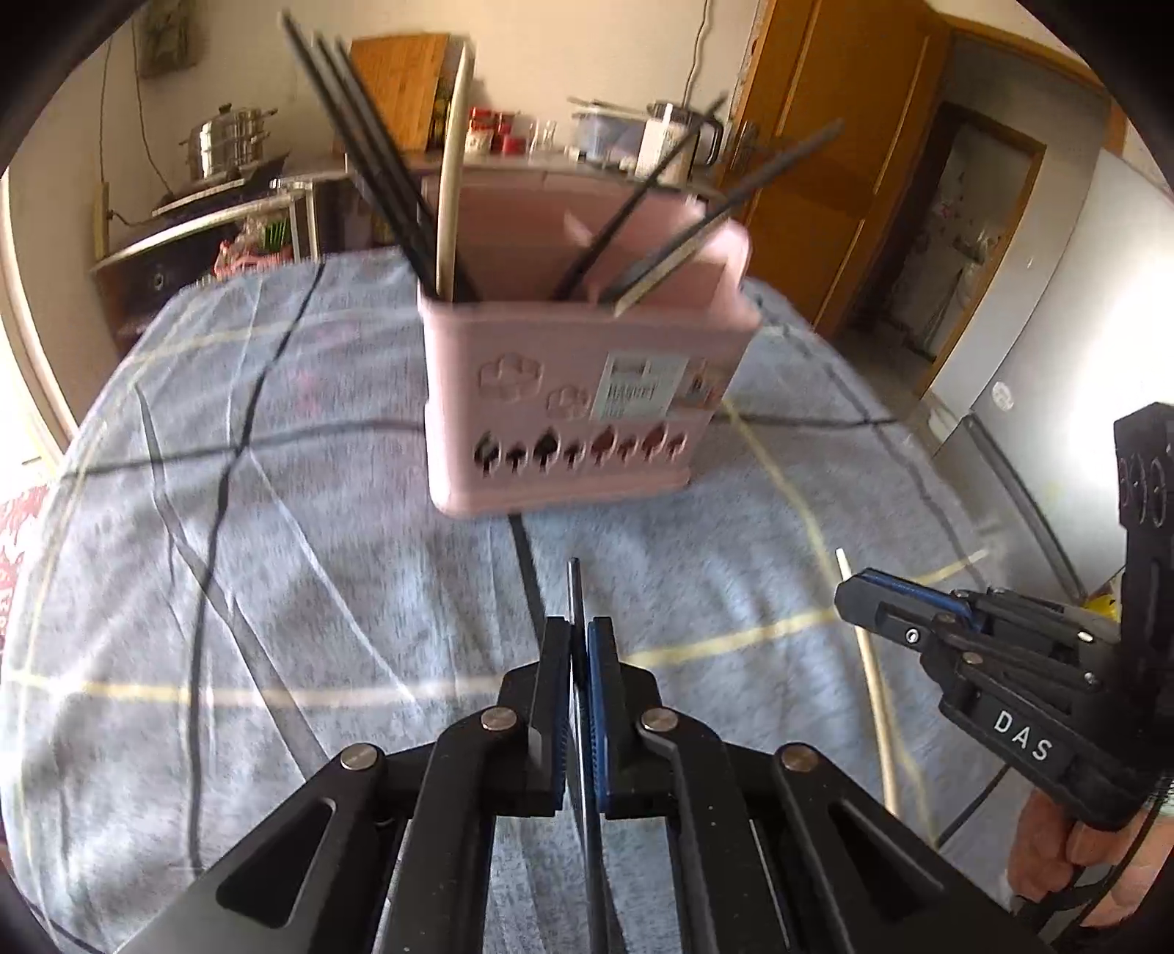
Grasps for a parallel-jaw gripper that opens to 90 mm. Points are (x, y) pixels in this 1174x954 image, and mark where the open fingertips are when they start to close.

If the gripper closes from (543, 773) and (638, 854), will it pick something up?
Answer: No

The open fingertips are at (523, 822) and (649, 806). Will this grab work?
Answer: Yes

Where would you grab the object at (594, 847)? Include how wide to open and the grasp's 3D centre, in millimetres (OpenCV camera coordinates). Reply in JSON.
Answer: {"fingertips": [[536, 820], [645, 829]], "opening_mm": 41, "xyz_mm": [4, 115, 138]}

